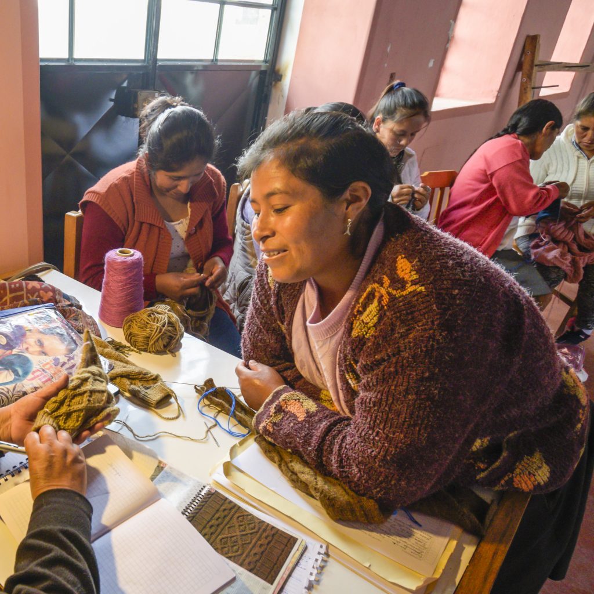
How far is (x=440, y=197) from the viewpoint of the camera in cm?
260

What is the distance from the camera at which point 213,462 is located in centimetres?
102

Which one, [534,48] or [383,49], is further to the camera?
[534,48]

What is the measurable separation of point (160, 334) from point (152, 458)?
14.6 inches

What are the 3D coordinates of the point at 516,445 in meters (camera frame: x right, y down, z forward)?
(0.41, 0.28, 0.97)

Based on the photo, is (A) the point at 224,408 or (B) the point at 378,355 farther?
(A) the point at 224,408

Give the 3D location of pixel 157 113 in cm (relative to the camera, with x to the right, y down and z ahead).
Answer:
(-43, -57, 161)

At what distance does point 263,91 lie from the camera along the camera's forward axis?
2762mm

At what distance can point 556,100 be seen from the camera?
5984 millimetres

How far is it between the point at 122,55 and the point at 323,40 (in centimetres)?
110

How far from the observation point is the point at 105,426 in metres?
1.01

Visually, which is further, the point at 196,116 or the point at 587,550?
the point at 587,550

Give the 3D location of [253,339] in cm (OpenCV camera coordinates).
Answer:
(-10, 10, 121)

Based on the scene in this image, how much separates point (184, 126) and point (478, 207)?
149 centimetres

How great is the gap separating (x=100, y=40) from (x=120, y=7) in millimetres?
152

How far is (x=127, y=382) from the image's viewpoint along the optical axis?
1.15 metres

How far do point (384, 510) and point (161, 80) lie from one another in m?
1.96

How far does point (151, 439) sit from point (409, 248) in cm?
63

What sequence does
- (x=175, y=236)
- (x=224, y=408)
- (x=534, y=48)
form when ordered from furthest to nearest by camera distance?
(x=534, y=48) > (x=175, y=236) > (x=224, y=408)

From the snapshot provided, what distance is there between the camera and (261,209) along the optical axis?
940 millimetres

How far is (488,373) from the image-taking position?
854 mm

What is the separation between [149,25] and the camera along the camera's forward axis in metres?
2.05

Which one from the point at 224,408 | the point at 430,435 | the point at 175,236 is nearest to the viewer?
the point at 430,435
